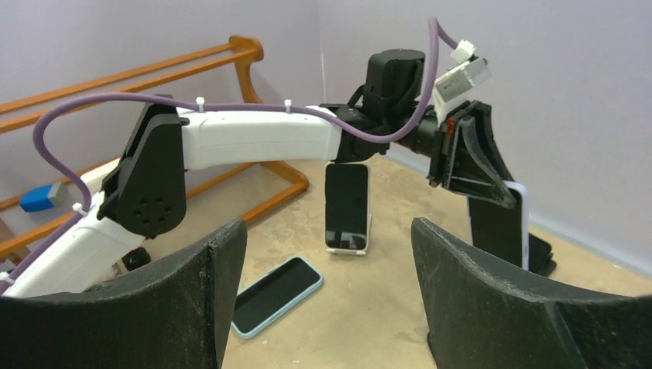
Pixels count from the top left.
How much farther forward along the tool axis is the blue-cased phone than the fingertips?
10.6 cm
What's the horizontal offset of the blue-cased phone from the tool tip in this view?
left 10.1 cm
